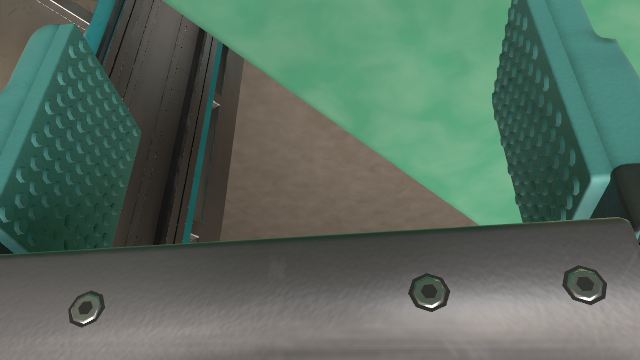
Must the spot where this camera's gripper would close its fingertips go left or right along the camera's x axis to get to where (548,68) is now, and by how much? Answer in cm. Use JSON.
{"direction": "right", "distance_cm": 4.5}

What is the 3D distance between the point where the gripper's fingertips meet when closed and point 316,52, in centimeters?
23.5

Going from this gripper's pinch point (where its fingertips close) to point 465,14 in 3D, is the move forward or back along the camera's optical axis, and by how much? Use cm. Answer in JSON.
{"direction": "forward", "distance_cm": 20.3}

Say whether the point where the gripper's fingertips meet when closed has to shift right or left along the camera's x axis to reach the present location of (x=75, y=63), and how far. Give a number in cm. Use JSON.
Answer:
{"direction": "left", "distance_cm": 4.9}

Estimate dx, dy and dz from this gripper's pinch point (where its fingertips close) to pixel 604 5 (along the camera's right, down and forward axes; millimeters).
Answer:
(180, -79, 197)

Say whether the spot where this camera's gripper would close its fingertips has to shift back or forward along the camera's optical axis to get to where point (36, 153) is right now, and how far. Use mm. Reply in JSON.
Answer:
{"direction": "back", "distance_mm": 27}

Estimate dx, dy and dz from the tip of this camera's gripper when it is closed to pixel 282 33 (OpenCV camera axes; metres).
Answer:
(-0.019, -0.067, 0.215)

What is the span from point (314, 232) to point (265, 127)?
625 mm

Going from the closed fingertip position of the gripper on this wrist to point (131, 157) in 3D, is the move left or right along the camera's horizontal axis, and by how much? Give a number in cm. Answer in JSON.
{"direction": "left", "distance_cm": 4.5}

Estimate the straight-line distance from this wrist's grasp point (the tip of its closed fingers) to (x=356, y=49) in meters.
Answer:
0.235

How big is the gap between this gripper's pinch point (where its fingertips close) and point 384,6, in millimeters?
218

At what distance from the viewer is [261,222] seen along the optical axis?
1.984 meters

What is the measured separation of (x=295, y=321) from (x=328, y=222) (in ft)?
6.312

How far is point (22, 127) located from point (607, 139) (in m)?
0.102

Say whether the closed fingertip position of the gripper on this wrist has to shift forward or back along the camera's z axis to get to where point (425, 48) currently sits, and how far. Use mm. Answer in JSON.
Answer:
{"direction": "forward", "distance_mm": 225}

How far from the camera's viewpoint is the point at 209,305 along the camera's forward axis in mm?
66

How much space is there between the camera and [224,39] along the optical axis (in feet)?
1.145

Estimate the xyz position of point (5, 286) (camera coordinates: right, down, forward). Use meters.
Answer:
(-0.042, 0.014, 0.071)

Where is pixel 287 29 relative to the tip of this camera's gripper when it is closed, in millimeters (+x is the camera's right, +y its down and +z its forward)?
(-16, -69, 213)

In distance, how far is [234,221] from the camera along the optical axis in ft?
6.494
